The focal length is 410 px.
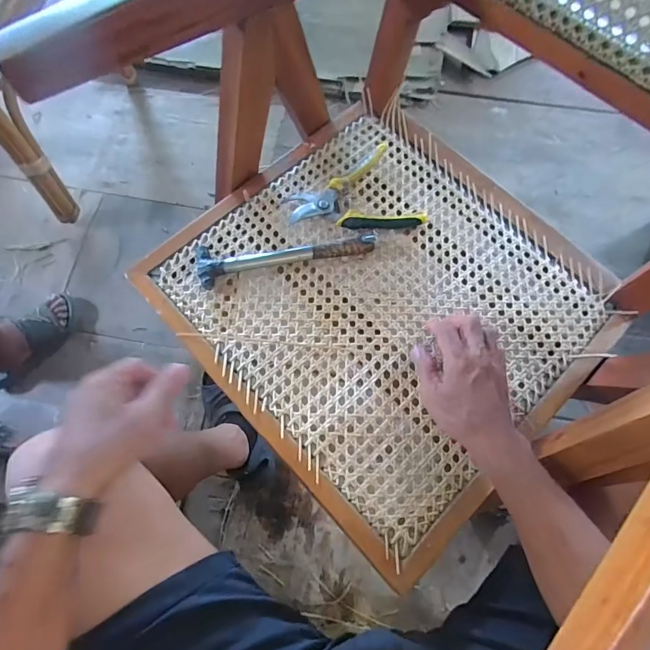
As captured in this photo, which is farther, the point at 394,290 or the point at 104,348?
the point at 104,348

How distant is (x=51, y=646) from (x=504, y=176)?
4.206ft

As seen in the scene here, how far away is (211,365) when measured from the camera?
496 mm

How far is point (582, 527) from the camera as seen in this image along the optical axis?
0.359 m

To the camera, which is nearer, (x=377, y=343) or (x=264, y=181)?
(x=377, y=343)

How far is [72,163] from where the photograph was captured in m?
1.110

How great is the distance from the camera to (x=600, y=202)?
1.104 m

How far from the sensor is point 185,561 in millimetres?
436

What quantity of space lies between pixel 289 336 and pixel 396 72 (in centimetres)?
41.3

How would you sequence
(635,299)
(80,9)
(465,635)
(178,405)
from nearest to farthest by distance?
(80,9), (465,635), (635,299), (178,405)

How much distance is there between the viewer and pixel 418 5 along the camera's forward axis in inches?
20.05

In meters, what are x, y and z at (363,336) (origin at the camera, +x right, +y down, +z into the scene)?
(0.048, 0.015, 0.515)

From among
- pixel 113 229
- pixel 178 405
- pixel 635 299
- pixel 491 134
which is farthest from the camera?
pixel 491 134

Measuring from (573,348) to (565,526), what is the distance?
239mm

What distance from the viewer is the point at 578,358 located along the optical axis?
507mm

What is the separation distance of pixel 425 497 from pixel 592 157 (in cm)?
118.0

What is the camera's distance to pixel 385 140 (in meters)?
0.622

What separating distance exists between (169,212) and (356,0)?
30.19 inches

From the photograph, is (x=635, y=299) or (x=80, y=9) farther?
(x=635, y=299)

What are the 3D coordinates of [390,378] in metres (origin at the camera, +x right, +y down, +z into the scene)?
(0.079, 0.065, 0.497)

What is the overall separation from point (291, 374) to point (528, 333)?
0.993 feet

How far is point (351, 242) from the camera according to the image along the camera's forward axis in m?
0.535

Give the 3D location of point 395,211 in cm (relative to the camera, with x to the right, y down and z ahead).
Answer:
(9.9, -16.0, 57.9)
